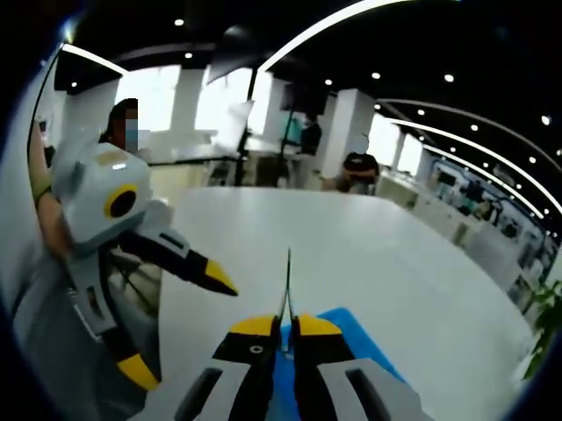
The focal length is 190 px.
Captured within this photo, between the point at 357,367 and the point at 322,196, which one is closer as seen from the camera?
the point at 357,367

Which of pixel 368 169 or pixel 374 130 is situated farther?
pixel 374 130

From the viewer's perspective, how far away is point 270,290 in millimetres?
294

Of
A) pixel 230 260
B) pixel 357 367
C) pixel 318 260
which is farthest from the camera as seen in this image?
pixel 318 260

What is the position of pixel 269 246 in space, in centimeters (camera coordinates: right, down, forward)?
(-3.1, 4.8, 40.2)

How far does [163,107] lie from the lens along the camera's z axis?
8.815 ft

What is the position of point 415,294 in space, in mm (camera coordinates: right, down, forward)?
(307, 161, 330)

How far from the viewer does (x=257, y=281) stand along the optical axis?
30.5cm

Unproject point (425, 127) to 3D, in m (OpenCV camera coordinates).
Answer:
(3.601, -2.467, 3.209)

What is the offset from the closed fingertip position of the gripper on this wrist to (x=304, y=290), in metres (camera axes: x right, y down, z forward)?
(0.032, 0.053, 0.182)

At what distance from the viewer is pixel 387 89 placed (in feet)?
8.122

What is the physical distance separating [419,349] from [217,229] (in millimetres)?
492

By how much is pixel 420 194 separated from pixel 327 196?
215.1 cm

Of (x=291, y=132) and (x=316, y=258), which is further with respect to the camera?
(x=291, y=132)

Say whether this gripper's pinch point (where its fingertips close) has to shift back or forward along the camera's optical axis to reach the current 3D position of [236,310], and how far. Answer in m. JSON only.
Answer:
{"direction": "forward", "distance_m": 0.119}

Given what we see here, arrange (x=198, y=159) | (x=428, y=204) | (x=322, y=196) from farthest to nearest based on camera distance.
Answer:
(x=428, y=204), (x=322, y=196), (x=198, y=159)

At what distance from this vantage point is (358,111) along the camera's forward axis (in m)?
2.988

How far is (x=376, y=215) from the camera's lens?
0.742 meters

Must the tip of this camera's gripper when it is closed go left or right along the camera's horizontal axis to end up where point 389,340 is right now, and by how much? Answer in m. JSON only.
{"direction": "right", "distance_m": 0.169}

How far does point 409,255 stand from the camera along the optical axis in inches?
19.03

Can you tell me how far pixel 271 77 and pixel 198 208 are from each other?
4.088 meters

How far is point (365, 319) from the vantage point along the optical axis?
263 mm

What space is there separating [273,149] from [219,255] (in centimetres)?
204.6

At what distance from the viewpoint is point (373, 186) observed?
2275 mm

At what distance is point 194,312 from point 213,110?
4043 millimetres

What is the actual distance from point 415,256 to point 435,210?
208.6 cm

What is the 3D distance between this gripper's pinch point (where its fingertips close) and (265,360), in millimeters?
71
